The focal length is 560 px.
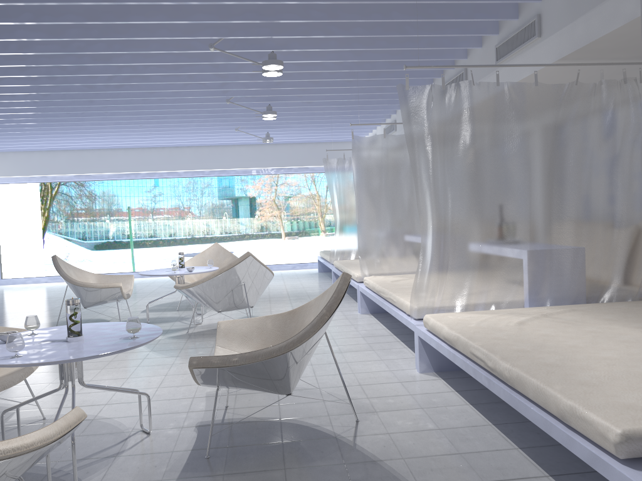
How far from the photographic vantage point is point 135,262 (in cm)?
1219

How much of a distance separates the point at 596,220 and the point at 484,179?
0.81m

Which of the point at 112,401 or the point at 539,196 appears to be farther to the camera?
the point at 539,196

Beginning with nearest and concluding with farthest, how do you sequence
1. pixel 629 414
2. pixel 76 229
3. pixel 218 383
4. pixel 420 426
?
pixel 629 414, pixel 218 383, pixel 420 426, pixel 76 229

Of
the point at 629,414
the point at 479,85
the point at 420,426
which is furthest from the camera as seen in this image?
the point at 479,85

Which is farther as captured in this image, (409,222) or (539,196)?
(409,222)

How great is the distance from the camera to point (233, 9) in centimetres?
396

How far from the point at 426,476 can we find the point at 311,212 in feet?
34.5

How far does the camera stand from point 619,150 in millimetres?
3722

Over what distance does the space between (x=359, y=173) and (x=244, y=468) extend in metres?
3.87

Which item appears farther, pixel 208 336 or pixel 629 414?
pixel 208 336

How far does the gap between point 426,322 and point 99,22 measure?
9.89ft

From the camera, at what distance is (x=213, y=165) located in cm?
1054

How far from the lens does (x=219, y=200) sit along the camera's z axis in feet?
40.4

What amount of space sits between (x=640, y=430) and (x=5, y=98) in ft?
21.8

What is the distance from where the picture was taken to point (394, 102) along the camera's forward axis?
23.9 ft

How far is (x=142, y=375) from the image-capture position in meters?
3.82

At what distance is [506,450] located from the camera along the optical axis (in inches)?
94.1

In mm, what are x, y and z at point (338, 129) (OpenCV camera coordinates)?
(300, -1857, 9328)

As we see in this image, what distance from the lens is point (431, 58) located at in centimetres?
518

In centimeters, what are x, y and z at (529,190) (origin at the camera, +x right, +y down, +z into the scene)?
(136, -33, 363)

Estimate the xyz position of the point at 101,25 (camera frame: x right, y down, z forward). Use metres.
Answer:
(-1.66, -1.63, 4.20)

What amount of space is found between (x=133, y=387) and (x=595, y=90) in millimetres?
3602
